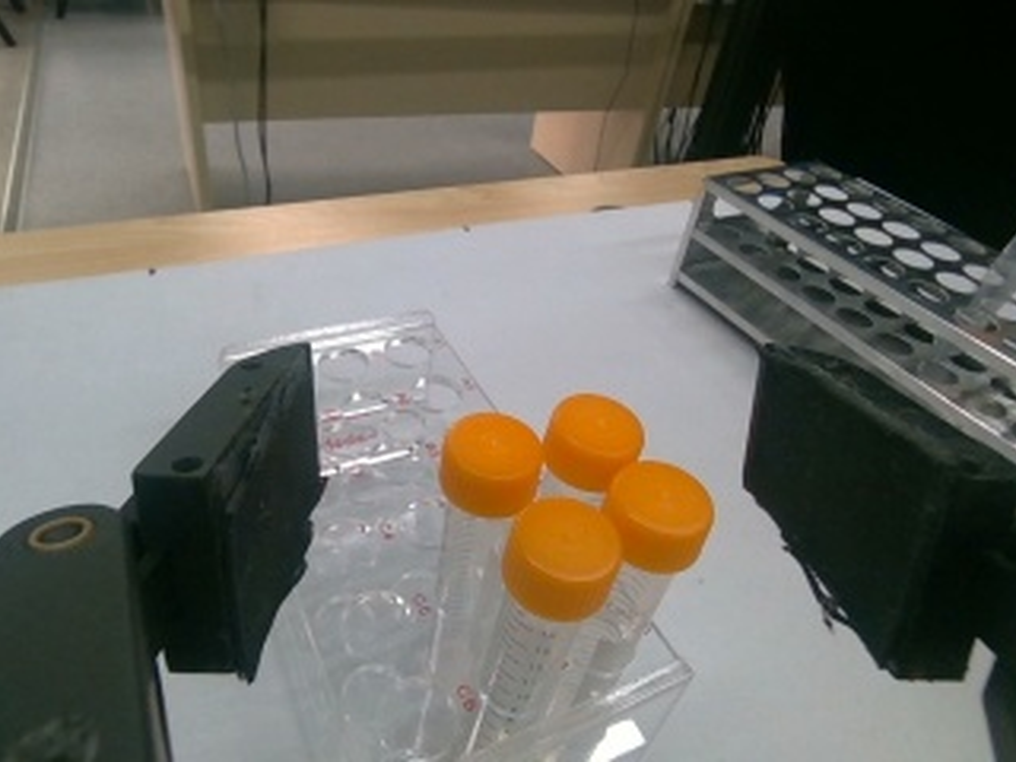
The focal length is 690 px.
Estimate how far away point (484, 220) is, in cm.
51.6
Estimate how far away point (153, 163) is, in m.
2.025
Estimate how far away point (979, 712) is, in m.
0.238
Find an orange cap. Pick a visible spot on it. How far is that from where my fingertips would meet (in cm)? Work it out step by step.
Where the fingertips would meet: at (524, 393), depth ≈ 11.2 cm
Orange cap: at (563, 547), depth ≈ 12.2 cm
Forward = object depth - fingertip depth = 12.2 - 11.2 = 1.0 cm
Right of the fingertips ≈ 0.8 cm
Down from the fingertips ≈ 2.8 cm
Distance = √(forward² + right² + down²) = √(1.0² + 0.8² + 2.8²) = 3.1 cm
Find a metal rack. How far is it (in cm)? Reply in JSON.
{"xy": [842, 236], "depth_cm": 34.9}
